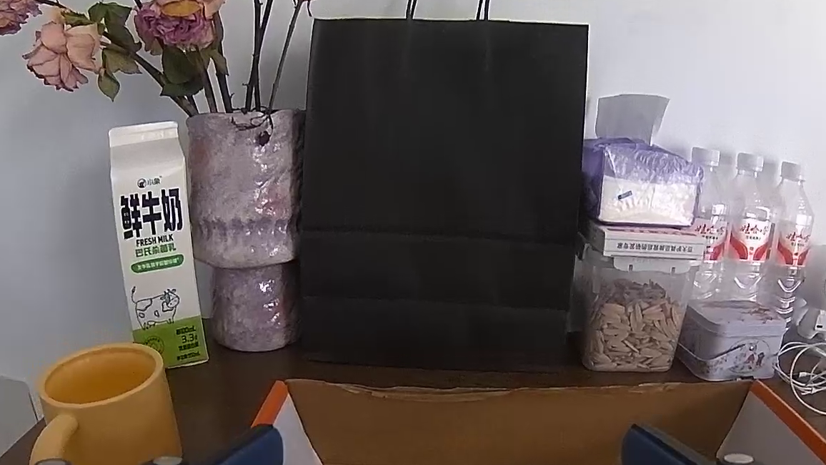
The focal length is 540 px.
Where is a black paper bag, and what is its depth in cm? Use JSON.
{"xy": [443, 192], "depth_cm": 47.5}
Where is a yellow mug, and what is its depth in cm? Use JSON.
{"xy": [107, 406], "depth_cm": 26.8}
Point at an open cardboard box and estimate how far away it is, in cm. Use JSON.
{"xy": [514, 428], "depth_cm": 34.0}
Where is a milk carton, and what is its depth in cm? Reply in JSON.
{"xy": [157, 242], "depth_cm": 43.4}
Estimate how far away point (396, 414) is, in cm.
33.4
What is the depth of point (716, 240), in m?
0.544
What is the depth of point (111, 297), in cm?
62.5
